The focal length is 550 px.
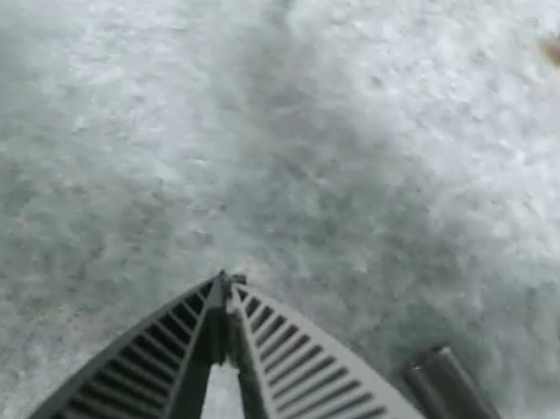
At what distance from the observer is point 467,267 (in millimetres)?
187

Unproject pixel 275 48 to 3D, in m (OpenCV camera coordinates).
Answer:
(-0.002, -0.061, 0.209)

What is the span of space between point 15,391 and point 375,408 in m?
0.118

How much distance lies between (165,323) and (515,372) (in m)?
0.118

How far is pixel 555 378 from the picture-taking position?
0.177 meters

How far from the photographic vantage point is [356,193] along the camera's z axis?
0.192 meters

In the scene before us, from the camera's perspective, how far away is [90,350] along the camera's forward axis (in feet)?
0.538

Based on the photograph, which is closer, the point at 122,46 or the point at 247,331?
the point at 247,331

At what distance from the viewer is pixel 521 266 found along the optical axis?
0.621ft

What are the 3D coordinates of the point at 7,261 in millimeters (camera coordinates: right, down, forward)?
(-87, 17, 171)

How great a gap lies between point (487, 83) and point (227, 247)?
118 mm

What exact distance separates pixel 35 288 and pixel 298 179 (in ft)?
0.305

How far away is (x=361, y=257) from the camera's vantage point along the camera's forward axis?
18.4 cm

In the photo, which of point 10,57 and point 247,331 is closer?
point 247,331

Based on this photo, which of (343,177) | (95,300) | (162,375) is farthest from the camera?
(343,177)

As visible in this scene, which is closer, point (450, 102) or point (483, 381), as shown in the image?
point (483, 381)

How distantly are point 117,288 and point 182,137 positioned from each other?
0.188ft

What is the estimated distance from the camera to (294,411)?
8.8 cm

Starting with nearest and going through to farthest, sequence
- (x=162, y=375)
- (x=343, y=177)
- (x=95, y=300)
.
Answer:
(x=162, y=375), (x=95, y=300), (x=343, y=177)

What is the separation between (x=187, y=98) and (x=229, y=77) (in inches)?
0.71

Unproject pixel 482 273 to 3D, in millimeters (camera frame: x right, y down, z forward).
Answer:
(67, 21, 187)

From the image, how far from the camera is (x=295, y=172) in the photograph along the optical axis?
19.2 cm

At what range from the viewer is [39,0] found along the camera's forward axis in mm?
207
